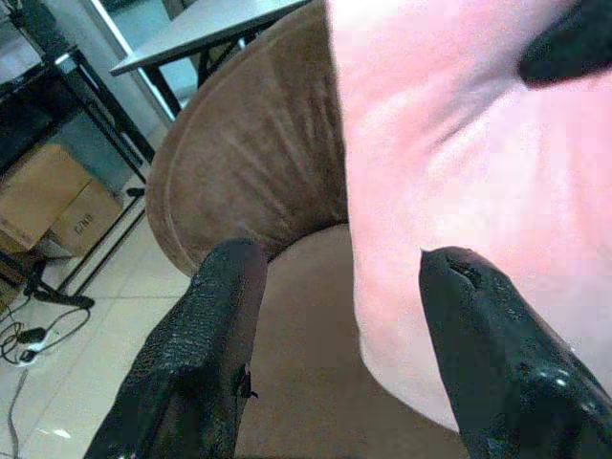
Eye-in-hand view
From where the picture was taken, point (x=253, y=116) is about 66.5 cm away.
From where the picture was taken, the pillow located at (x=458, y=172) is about 23.6 cm away.
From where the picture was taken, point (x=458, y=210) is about 24.2 cm away.
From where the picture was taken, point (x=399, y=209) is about 27.4 cm away.
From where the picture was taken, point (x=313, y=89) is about 63.7 cm away.
